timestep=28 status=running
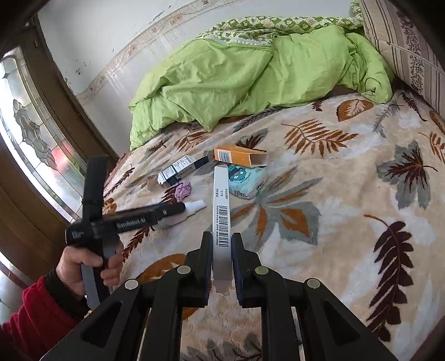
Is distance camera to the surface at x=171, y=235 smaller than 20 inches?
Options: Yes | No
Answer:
Yes
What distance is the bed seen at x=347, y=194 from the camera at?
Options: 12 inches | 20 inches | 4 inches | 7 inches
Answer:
7 inches
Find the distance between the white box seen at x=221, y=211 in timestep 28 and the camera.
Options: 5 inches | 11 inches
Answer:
5 inches
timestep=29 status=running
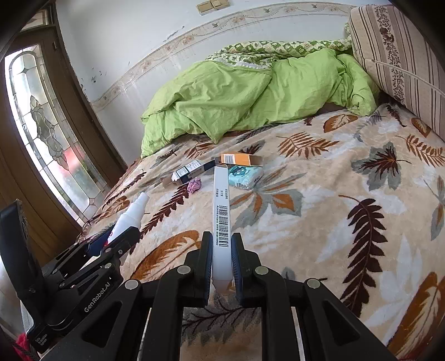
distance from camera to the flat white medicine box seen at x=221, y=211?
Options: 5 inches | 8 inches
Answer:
5 inches
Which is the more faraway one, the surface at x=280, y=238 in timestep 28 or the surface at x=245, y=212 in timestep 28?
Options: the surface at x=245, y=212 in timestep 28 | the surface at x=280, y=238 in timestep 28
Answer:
the surface at x=245, y=212 in timestep 28
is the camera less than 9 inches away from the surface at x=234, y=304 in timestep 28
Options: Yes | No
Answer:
Yes
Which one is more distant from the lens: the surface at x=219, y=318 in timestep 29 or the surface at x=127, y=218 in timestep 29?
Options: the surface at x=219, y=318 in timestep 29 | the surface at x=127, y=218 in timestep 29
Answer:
the surface at x=127, y=218 in timestep 29
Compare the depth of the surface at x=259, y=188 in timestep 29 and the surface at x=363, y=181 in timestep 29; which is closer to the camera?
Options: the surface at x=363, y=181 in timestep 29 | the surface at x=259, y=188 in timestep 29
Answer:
the surface at x=363, y=181 in timestep 29
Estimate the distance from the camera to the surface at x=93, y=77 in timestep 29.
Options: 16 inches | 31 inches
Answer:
31 inches
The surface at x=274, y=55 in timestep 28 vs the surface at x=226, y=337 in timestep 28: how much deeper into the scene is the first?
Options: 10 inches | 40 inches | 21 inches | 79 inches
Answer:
10 inches
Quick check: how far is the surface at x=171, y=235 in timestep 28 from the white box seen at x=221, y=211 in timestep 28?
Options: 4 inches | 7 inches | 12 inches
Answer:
7 inches
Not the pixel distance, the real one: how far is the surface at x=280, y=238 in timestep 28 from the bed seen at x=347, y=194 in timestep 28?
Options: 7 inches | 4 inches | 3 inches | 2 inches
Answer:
4 inches
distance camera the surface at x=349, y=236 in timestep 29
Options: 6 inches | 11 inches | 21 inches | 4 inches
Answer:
6 inches
